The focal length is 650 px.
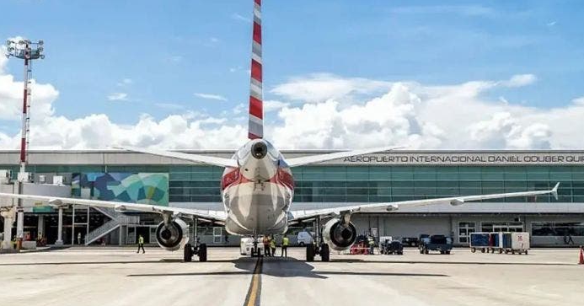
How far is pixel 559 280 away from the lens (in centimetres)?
2734

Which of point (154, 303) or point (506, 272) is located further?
point (506, 272)

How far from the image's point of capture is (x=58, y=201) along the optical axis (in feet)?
116

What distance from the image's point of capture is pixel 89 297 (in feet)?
61.6

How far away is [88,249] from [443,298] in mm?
58045

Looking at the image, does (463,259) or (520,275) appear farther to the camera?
(463,259)

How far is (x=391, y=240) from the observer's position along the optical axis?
6244 cm

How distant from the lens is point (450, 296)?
19.7 m

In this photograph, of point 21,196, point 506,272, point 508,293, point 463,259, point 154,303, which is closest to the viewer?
point 154,303

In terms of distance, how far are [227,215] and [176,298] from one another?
48.6ft

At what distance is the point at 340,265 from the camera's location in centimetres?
3618

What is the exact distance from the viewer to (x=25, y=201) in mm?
71901

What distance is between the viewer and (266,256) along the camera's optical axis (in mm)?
48327

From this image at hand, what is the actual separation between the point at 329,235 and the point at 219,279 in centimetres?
1286

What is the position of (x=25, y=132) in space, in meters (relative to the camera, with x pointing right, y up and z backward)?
(-24.30, 1.85, -57.78)

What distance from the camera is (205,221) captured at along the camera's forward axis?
42922 millimetres

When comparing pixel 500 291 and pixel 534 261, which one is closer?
pixel 500 291

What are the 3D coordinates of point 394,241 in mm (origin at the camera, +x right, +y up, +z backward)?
(9163, -7919, -58115)

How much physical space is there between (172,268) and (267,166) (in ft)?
30.9

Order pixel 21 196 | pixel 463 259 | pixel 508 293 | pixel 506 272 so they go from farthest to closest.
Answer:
pixel 463 259 > pixel 21 196 > pixel 506 272 > pixel 508 293

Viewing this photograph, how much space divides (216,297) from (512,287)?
37.7 feet

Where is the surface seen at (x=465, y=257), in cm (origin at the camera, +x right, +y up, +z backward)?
(1374, -830, -5187)

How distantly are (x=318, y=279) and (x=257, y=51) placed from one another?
12.8 meters
